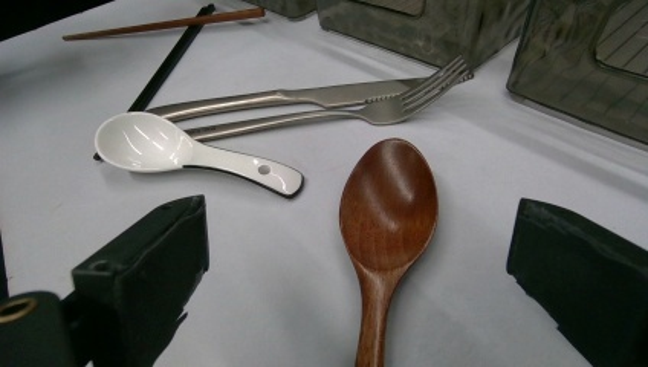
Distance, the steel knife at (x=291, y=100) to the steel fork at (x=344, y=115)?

approximately 42mm

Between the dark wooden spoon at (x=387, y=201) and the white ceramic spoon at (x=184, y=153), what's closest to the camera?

the dark wooden spoon

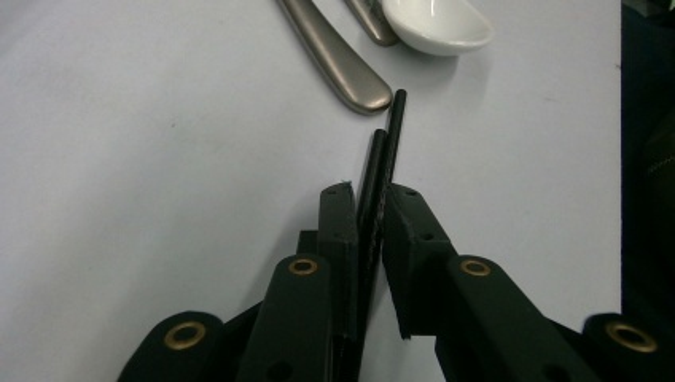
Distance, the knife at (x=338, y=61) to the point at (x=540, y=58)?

approximately 95mm

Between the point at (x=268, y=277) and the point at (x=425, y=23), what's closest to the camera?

the point at (x=268, y=277)

